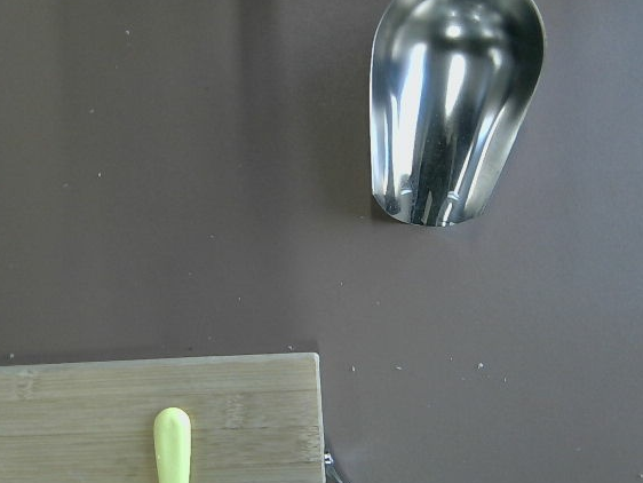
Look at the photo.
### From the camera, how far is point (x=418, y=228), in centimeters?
34

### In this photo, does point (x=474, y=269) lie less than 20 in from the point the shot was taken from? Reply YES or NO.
YES

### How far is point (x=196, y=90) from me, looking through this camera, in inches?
14

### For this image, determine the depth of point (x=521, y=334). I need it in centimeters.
33

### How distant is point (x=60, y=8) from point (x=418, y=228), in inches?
11

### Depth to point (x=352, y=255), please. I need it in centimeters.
34

